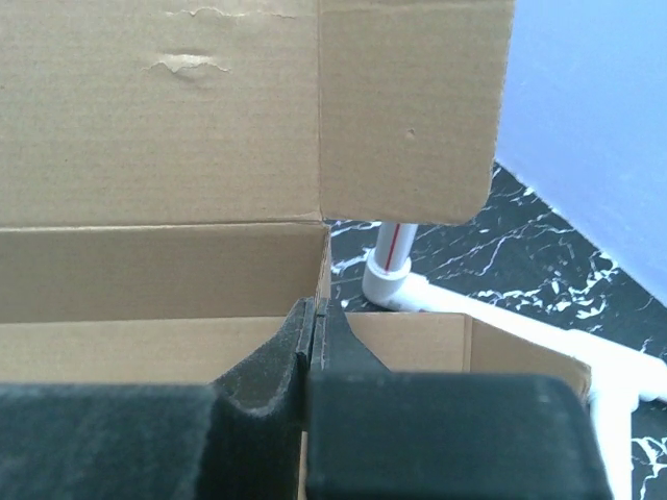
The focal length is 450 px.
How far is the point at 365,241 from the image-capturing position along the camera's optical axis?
42.3 centimetres

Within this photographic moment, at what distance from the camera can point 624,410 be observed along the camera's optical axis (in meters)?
0.309

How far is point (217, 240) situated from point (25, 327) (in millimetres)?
99

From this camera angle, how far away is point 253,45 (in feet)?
0.432

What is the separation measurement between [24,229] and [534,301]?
14.75 inches

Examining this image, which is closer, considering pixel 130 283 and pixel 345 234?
pixel 130 283

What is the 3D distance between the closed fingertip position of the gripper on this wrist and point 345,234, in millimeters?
279

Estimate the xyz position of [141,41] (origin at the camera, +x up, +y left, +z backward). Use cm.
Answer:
(6.2, 5.7, -13.4)

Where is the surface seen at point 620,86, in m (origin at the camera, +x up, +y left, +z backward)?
(0.139, -0.244, -0.378)

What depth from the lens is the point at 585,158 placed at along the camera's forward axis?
0.428 m

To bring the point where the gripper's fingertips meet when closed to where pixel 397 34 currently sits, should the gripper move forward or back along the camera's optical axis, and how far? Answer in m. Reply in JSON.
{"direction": "back", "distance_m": 0.028}

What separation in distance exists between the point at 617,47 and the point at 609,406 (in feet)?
0.943

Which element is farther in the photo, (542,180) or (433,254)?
(542,180)

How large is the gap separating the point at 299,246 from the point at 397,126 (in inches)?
2.23

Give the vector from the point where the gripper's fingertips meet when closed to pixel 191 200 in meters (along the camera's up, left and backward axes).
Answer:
(0.036, 0.043, -0.005)

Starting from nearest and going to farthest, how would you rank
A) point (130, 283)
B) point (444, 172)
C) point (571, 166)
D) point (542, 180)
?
point (444, 172) < point (130, 283) < point (571, 166) < point (542, 180)

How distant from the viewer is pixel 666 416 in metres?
0.337

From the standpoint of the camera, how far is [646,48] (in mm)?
351

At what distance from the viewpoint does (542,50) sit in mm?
425

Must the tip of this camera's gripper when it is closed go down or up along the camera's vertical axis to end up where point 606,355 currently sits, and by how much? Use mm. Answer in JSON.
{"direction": "down", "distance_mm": 60}

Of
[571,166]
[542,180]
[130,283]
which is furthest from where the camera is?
[542,180]

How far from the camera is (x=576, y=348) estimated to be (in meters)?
0.336

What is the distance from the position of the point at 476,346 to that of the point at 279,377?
0.133 m

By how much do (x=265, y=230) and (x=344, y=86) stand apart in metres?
0.056

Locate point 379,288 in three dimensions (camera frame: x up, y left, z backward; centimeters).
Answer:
(-2.9, -3.6, -34.9)

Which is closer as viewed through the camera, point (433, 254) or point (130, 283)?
point (130, 283)

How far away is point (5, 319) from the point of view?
188mm
